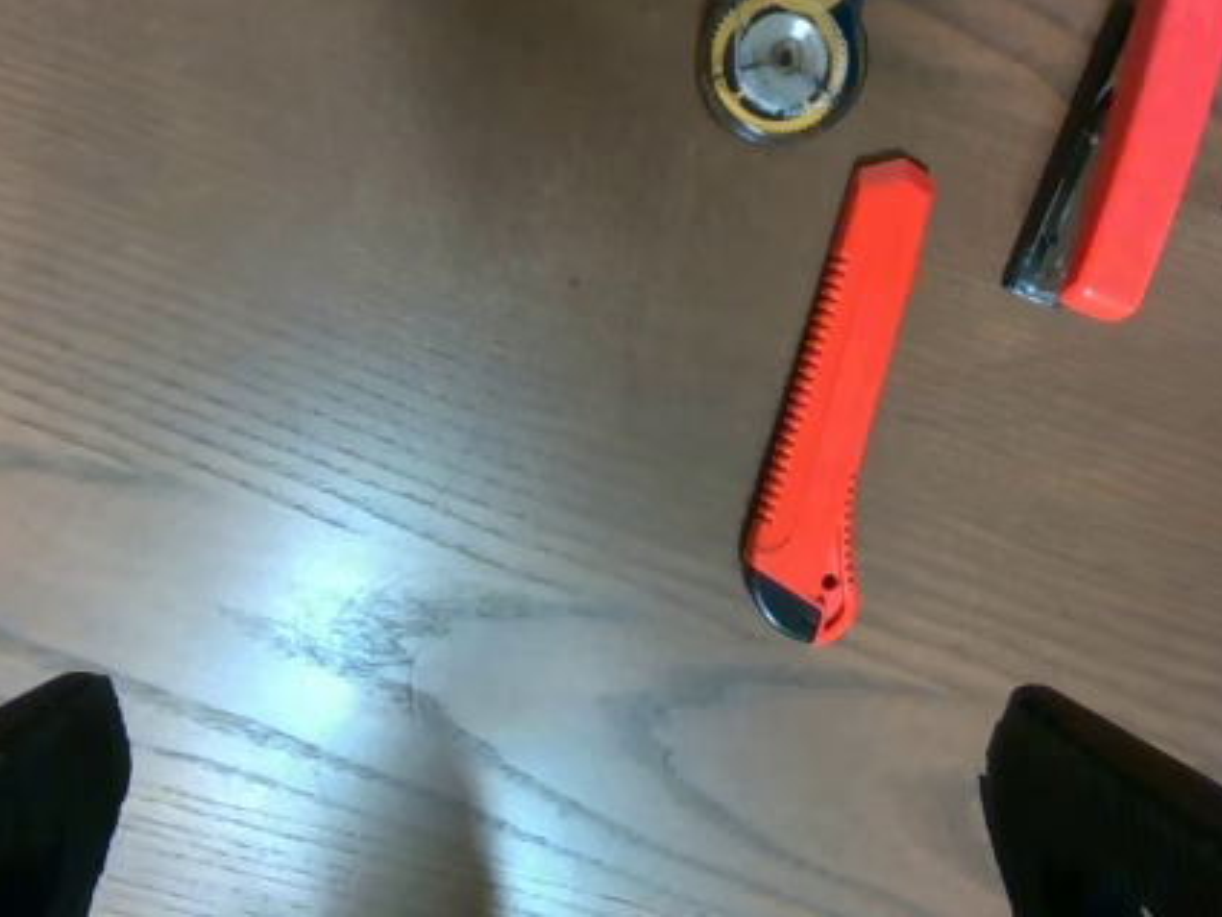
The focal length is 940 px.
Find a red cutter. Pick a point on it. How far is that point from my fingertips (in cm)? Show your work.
Where the fingertips would meet: at (540, 732), depth: about 9.5 cm
Red cutter: at (796, 543), depth: about 28.3 cm
Ahead = object depth - fingertip depth = 28.3 - 9.5 = 18.8 cm
Right of the fingertips: about 7.5 cm
Down from the fingertips: about 0.9 cm
Straight-line distance = sqrt(ahead^2 + right^2 + down^2) = sqrt(18.8^2 + 7.5^2 + 0.9^2) = 20.3 cm
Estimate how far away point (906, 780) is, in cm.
31.3
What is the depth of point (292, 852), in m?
0.30
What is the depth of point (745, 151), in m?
0.28
